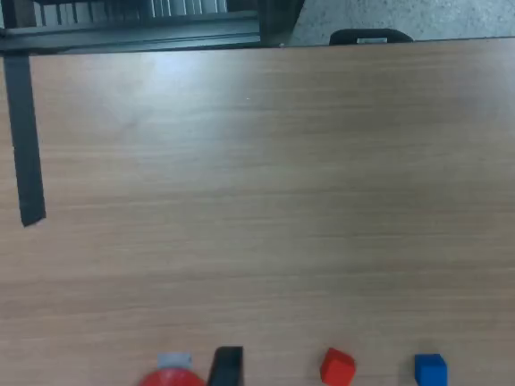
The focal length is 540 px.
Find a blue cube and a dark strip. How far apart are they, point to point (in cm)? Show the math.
Blue cube: pixel (430, 365), depth: about 52.8 cm
Dark strip: pixel (16, 64), depth: about 50.2 cm
Gap across the image: about 47.7 cm
Depth gap = 52.8 - 50.2 = 2.6 cm
Total distance = sqrt(gap across the image^2 + depth gap^2) = sqrt(47.7^2 + 2.6^2) = 47.8 cm
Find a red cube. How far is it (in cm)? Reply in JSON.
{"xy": [338, 365], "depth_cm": 52.2}
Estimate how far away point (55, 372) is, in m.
0.540
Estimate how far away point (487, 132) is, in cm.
52.5
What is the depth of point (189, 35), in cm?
94.8
